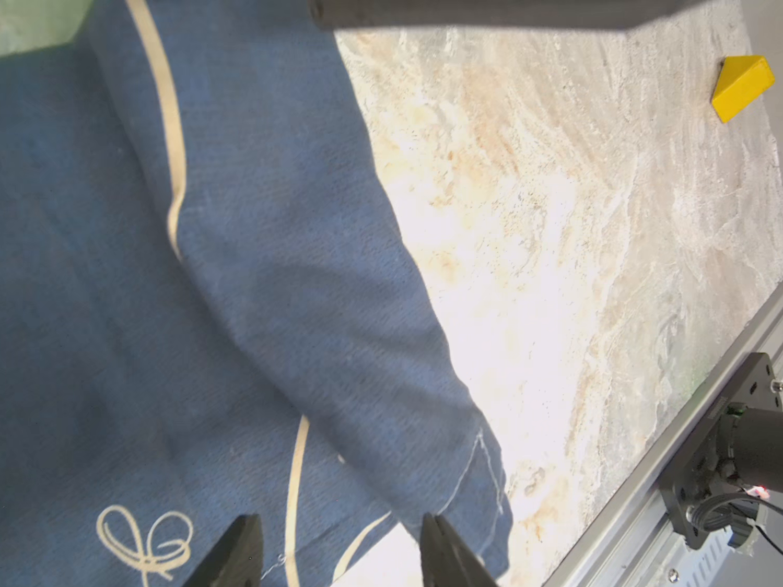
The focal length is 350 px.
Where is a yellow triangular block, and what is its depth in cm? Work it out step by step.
Location: (745, 74)
Edge pixels: (723, 65), (752, 100)
Size in pixels = sqrt((752 - 723)^2 + (100 - 65)^2) = 45 px
True size: about 4.1 cm
Distance = focal length * true size / size in pixels = 350 * 4.1 / 45 = 31.9 cm
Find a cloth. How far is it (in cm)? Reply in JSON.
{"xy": [108, 392], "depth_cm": 13.6}
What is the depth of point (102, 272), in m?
0.14
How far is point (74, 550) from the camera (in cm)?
13.1
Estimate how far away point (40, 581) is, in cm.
12.7
